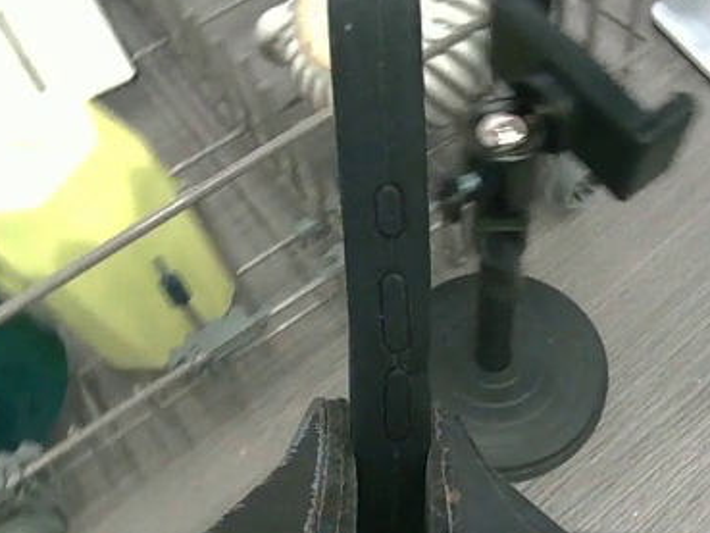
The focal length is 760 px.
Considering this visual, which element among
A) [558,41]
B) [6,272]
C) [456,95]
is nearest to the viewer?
[558,41]

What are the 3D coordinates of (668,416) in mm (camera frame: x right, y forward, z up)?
(151, 349, -72)

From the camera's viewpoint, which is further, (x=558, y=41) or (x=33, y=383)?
(x=33, y=383)

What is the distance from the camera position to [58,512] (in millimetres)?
359

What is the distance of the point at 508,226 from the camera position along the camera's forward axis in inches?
9.89

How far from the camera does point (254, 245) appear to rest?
0.44 meters

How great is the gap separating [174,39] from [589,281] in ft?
1.06

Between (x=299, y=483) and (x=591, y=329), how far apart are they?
0.29 m

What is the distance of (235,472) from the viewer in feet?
1.20

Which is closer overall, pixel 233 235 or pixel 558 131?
pixel 558 131

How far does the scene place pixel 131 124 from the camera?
0.50 metres

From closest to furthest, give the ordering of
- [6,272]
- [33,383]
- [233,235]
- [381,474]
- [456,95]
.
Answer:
[381,474]
[6,272]
[33,383]
[456,95]
[233,235]

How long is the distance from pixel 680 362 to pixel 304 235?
0.20 metres

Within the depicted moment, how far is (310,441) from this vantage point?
0.12m

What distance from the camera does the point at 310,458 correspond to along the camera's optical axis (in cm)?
11.1

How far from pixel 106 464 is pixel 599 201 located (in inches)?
11.76

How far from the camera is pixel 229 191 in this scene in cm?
46.3

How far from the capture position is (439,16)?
34.3 centimetres

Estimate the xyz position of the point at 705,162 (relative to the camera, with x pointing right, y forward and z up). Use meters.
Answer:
(0.201, 0.427, 0.060)

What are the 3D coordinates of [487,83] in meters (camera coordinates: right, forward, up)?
(0.066, 0.380, 0.090)

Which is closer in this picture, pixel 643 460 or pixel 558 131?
pixel 558 131

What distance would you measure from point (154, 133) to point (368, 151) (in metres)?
0.41

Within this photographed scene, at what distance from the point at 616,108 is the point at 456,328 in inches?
6.91
